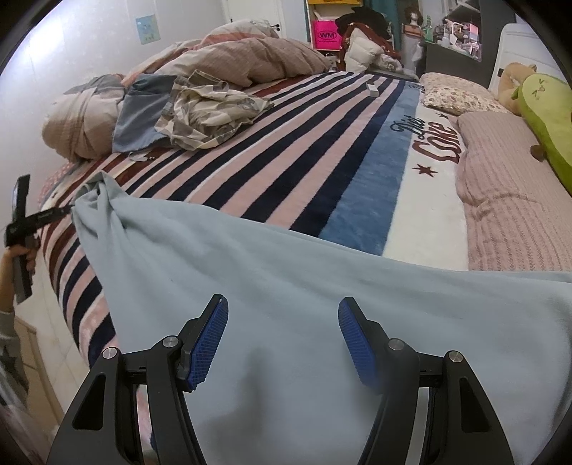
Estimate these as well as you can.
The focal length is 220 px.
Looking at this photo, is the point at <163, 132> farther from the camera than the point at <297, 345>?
yes
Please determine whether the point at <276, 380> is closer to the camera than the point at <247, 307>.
yes
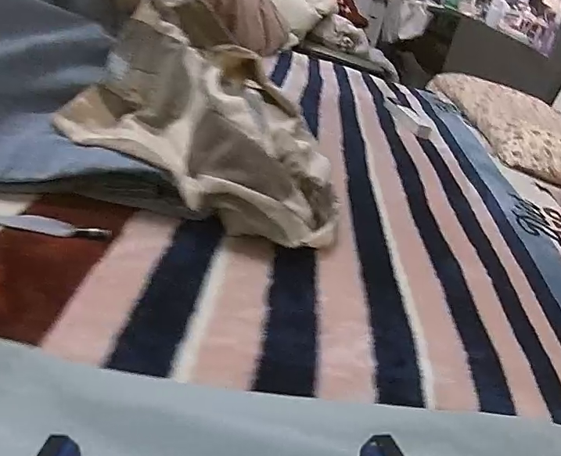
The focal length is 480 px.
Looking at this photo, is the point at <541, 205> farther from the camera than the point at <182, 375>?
yes
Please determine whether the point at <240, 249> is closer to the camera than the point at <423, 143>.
yes
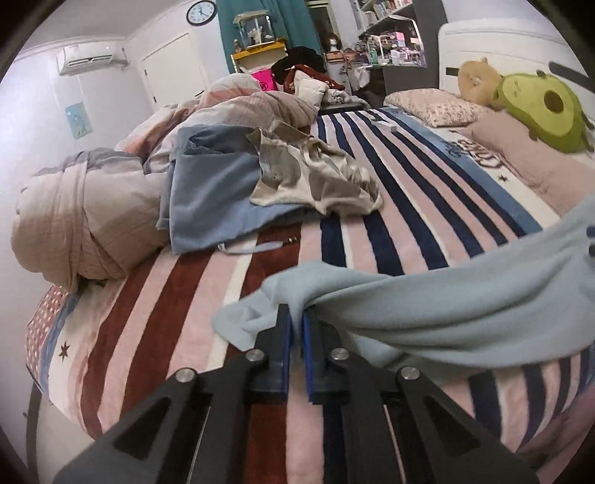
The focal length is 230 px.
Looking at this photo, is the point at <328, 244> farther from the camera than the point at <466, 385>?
yes
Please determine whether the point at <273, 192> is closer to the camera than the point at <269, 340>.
no
